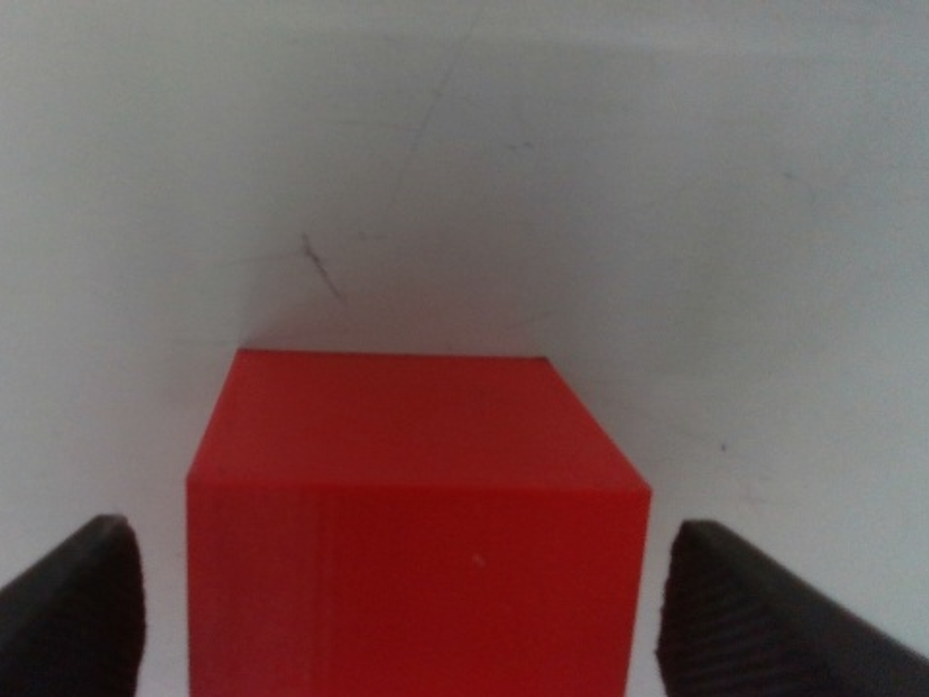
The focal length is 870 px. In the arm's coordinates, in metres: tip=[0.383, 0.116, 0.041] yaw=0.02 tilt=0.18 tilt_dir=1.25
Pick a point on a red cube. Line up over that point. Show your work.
Red cube: pixel (420, 496)
Going straight down, the gripper lands at: (399, 589)
Offset right in the image ≈ -0.001 m
Offset up in the image ≈ 0.020 m
Image right, in the arm's axes = (cos(yaw), sin(yaw)) = (cos(0.02), sin(0.02)) = (1.000, 0.020)
Image up, in the arm's axes = (-sin(yaw), cos(yaw)) = (-0.020, 1.000)
Move = offset right × image right + offset up × image up = -0.001 × (1.000, 0.020) + 0.020 × (-0.020, 1.000) = (-0.001, 0.020) m
New position = tip + move = (0.383, 0.116) + (-0.001, 0.020) = (0.382, 0.136) m
Distance to move = √((-0.001)² + 0.020²) = 0.02002 m
Lined up before moving (within 0.02 m)? 0.02002 ≥ 0.02, so no
